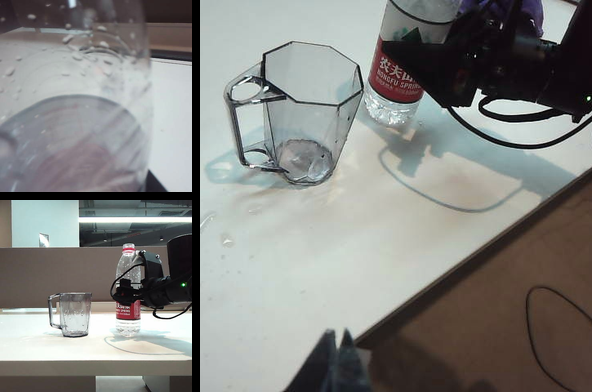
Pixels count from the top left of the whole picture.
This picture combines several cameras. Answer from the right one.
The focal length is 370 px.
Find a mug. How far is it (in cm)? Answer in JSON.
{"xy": [306, 105], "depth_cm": 27.7}
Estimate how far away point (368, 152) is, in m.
0.40
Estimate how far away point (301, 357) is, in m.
0.26
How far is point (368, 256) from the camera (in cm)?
32.2
